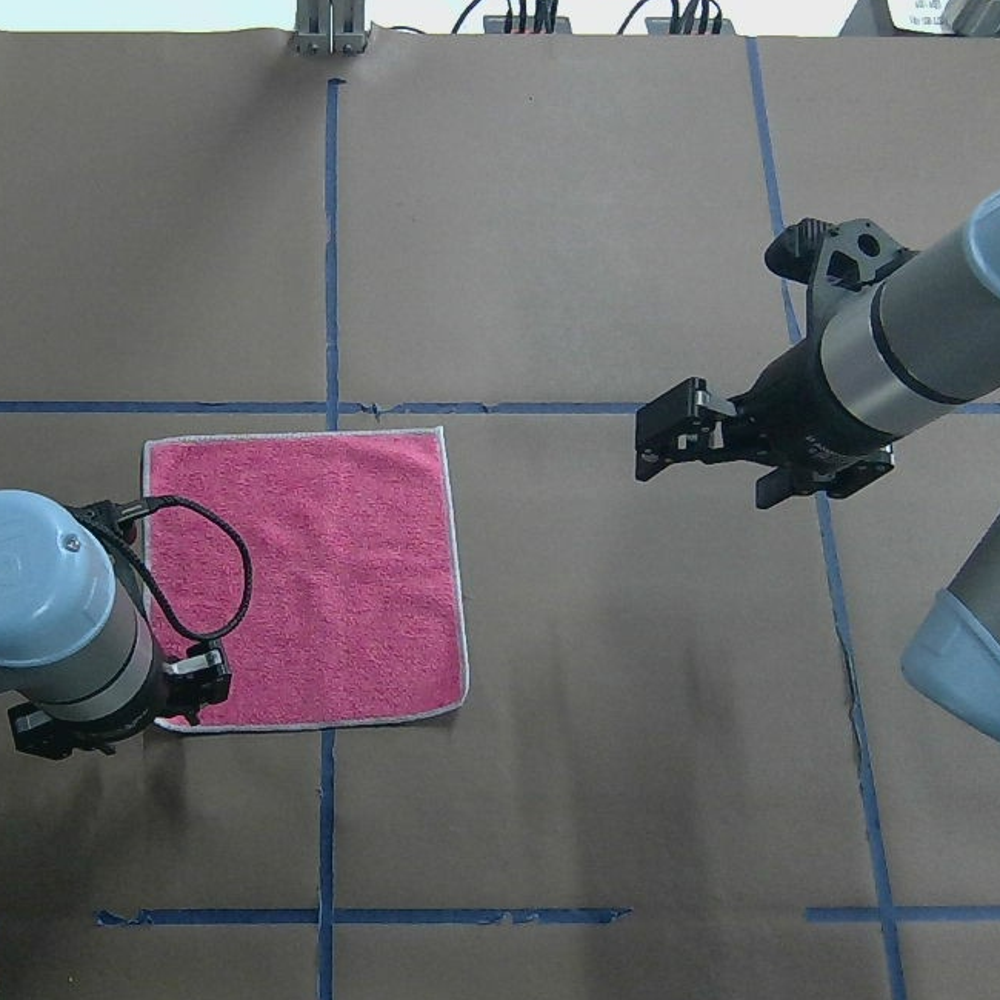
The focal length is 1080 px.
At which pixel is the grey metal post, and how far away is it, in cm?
(331, 19), 99.2 cm
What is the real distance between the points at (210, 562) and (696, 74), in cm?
66.3
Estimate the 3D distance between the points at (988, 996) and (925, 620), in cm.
38.1
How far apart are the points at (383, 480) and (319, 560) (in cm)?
8.6
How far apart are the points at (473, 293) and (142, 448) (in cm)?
31.6
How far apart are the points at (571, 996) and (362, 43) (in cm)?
84.5
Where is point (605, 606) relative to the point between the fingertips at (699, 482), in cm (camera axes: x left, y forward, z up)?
4.0, 10.3, -9.2
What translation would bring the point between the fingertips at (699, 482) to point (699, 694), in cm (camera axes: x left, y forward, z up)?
-2.6, 8.1, -15.7
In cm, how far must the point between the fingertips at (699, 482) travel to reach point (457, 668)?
22.4
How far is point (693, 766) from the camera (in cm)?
79.4
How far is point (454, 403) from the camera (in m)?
0.899
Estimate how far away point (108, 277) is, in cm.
93.9
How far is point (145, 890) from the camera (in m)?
0.762
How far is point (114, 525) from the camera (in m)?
0.654
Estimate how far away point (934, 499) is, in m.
0.870
